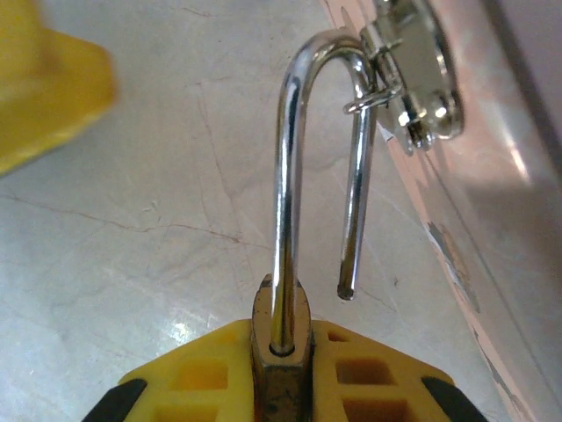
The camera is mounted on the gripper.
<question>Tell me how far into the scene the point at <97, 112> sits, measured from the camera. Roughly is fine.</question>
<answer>About 97 mm.</answer>
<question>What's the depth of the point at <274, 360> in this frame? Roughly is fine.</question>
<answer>About 68 mm.</answer>
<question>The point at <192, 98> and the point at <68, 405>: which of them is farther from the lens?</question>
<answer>The point at <68, 405>.</answer>
